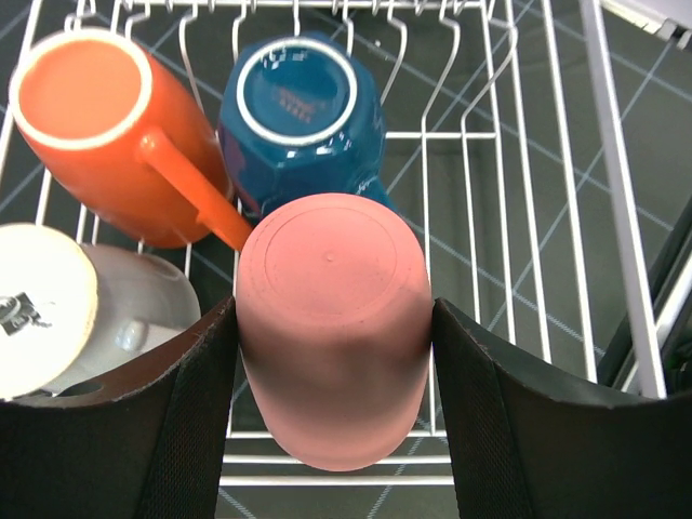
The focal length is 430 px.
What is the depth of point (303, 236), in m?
0.122
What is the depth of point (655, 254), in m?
0.289
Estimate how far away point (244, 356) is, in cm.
13.3
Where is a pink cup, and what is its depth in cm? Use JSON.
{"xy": [335, 297], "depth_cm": 11.2}
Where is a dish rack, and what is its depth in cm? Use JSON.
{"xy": [603, 97], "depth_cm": 19.0}
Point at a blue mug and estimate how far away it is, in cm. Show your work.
Pixel: (301, 121)
Edges: (218, 135), (383, 117)
Size in the image = √((383 - 218)² + (135 - 117)²) = 166 px
True size ≈ 6.8 cm
Depth = focal length · true size / size in the image = 430 · 6.8 / 166 = 17.6 cm
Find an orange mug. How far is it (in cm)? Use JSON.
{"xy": [119, 132], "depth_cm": 16.8}
